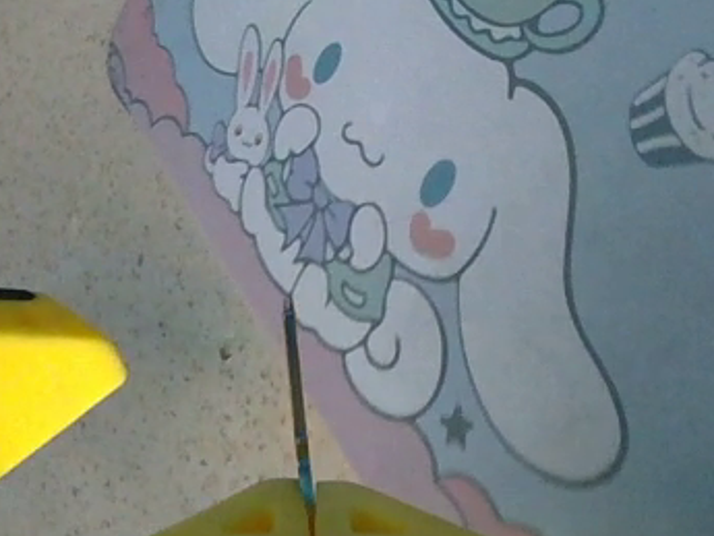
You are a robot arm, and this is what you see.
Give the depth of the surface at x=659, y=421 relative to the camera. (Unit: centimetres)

10.1

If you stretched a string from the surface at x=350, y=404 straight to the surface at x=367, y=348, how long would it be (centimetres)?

1.0

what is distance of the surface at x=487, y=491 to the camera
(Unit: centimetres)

11.8

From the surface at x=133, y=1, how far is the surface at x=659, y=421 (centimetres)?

15.3

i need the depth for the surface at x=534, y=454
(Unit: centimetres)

11.3

